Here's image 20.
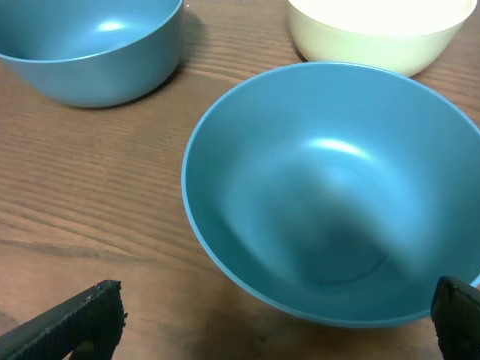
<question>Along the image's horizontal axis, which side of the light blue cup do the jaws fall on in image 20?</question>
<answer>left</answer>
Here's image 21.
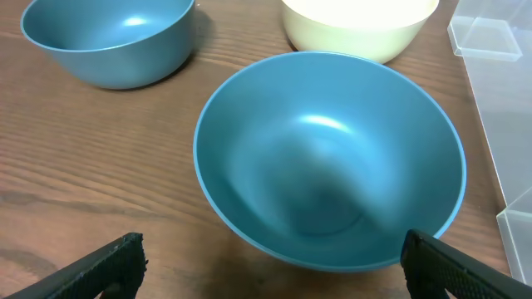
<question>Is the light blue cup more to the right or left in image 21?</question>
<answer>left</answer>
